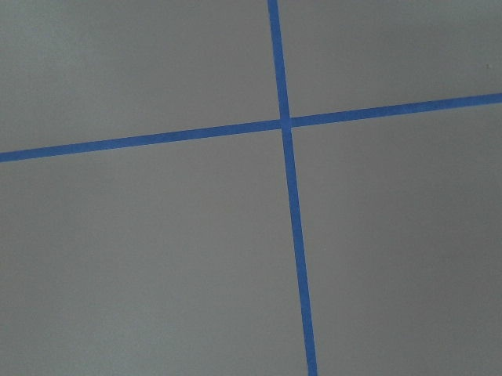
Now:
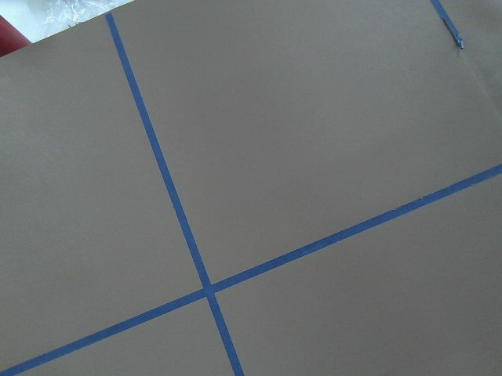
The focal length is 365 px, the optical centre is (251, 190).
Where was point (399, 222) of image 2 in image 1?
out of view
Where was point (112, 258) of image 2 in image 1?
[186, 59]
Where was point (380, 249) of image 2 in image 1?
[488, 130]
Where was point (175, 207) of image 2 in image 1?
[271, 20]
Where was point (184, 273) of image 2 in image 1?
[263, 97]
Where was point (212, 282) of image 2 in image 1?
[291, 115]
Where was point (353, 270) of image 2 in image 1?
[450, 144]
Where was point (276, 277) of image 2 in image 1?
[364, 129]
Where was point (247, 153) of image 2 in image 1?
out of view
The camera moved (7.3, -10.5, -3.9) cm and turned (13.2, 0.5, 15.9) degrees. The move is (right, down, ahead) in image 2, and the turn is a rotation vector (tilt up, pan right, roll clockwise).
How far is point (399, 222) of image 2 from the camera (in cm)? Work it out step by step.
Match in image 1: out of view, so can't triangulate
Depth by eye ≈ 41.8 cm
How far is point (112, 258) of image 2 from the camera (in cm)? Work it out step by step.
Match in image 1: (186, 59)
Lens distortion: small
With the camera's turn undone = (186, 59) rotated by (-13.2, -0.5, -15.9) degrees = (165, 169)
Disparity in y = 169 − 258 = -89 px
Pixels from centre = 169 − 190 = -21 px
Depth = (focal length × move down − pixels from centre × move ahead) / disparity = (365 × (-10.5) − (-21) × (-3.9)) / (-89) = (-3832.5 − 81.9) / (-89) = -3914.4 / (-89) = 44.0 cm
